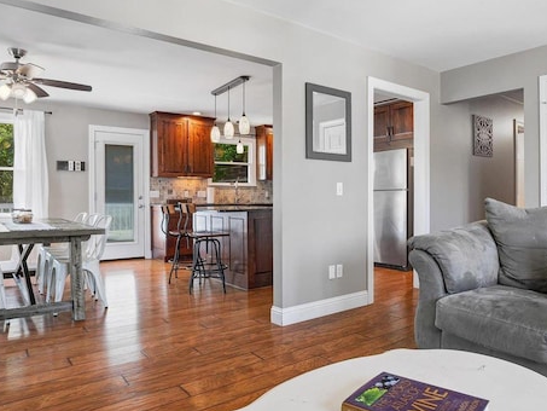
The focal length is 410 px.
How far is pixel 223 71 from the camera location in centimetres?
462

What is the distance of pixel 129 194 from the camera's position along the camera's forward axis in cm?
687

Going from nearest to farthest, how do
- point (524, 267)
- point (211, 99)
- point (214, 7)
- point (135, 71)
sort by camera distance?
point (524, 267) < point (214, 7) < point (135, 71) < point (211, 99)

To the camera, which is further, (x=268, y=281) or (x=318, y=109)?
(x=268, y=281)

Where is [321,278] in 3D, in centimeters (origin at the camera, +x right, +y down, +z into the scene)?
(42, 62, 352)

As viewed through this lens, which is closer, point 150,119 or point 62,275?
point 62,275

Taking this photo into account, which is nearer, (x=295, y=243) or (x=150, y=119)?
(x=295, y=243)

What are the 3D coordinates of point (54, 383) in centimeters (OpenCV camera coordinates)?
(-116, 95, 227)

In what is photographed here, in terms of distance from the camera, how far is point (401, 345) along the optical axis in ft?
8.98

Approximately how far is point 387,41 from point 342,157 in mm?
1123

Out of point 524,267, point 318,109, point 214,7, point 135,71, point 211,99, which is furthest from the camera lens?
point 211,99

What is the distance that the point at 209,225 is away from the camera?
5.31 metres

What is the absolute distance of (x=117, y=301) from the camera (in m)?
4.08

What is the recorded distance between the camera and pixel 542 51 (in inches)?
146

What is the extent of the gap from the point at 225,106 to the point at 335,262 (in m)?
3.69

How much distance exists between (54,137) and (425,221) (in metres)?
5.24

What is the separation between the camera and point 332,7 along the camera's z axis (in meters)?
3.05

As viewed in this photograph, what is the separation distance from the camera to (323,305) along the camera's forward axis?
11.5 ft

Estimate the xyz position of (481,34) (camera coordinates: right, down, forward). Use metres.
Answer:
(1.78, -1.46, 3.48)

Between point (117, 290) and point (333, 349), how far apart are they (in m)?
2.79

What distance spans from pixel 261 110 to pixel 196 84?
1625 millimetres

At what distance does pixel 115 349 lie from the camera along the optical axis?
2765 mm

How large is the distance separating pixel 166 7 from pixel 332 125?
1.61m
